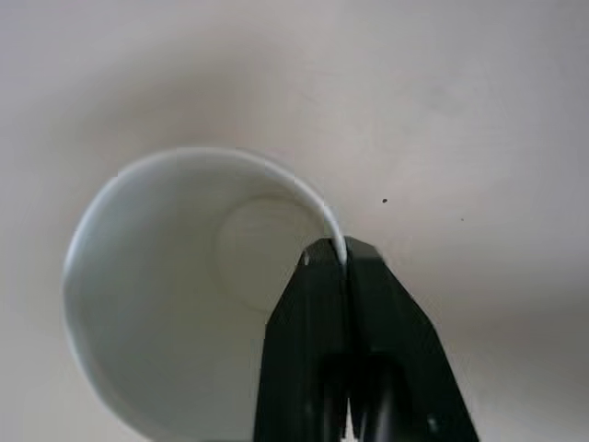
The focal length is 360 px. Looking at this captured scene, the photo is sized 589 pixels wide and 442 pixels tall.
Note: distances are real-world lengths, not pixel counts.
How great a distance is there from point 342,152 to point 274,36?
0.070m

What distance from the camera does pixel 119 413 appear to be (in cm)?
8.0

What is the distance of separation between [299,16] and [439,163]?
10.3 centimetres

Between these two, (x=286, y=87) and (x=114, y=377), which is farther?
(x=286, y=87)

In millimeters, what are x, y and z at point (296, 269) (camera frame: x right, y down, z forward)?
(0, 10, 76)

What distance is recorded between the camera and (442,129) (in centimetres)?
17.5

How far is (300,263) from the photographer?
0.077m

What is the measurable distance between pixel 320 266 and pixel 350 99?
132 mm

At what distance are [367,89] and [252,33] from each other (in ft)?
0.222

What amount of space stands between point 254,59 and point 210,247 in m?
0.107

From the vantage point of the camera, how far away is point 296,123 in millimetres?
188

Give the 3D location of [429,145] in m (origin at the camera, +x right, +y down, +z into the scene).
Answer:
(0.066, -0.038, 0.177)

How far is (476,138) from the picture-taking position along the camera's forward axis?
0.172 metres

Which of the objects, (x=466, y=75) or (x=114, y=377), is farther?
(x=466, y=75)

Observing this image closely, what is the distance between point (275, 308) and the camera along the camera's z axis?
6.8 centimetres

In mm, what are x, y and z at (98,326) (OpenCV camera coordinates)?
(-47, 25, 86)

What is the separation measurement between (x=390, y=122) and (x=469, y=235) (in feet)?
0.222

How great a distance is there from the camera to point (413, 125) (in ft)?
0.583

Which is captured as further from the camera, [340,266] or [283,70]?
[283,70]

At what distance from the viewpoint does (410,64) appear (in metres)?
0.176

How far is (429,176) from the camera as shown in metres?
0.177
